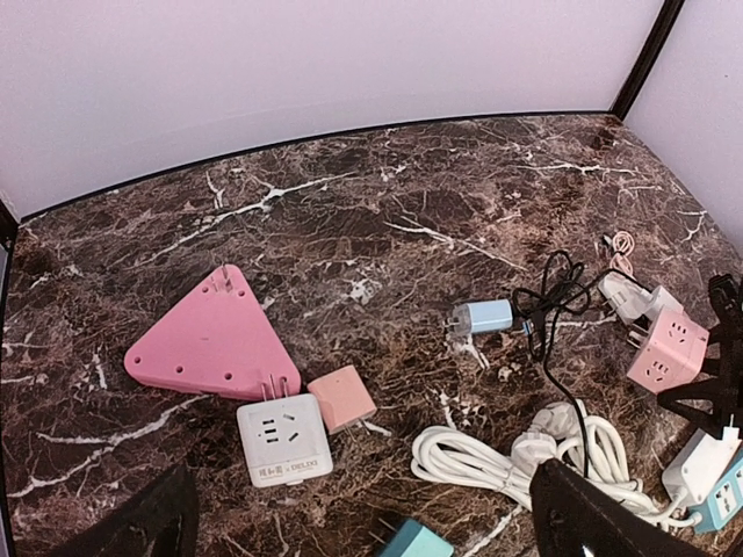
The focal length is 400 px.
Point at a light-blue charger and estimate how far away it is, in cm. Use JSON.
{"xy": [482, 317], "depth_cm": 33.5}
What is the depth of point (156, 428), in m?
0.291
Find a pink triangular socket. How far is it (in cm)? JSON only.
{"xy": [210, 341], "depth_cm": 30.8}
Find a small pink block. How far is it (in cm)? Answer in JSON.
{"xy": [339, 398], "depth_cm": 30.0}
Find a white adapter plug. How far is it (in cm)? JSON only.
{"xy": [281, 439], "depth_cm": 24.5}
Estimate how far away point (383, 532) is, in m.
0.266
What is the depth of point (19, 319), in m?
0.324
